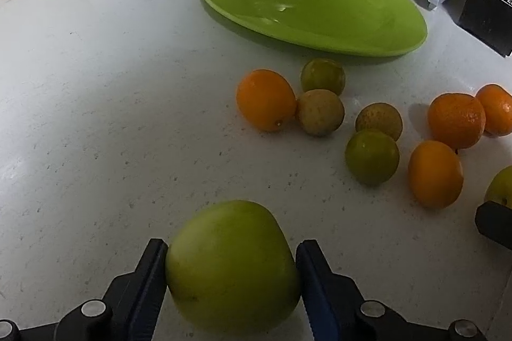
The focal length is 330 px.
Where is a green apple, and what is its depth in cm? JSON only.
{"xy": [234, 274], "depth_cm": 9.3}
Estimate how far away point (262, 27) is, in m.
0.22
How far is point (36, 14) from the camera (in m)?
0.28
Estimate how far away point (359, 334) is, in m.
0.07
